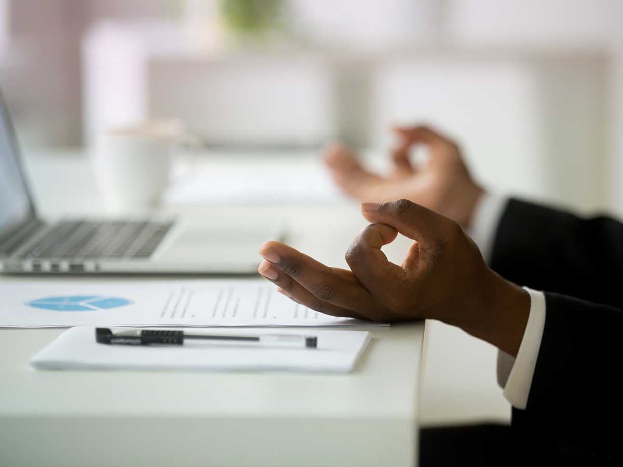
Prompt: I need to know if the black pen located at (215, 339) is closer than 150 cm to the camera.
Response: yes

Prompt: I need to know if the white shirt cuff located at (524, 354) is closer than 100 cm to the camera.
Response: yes

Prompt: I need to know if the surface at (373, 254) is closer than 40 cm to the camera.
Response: no

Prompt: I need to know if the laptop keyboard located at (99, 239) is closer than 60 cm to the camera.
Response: no

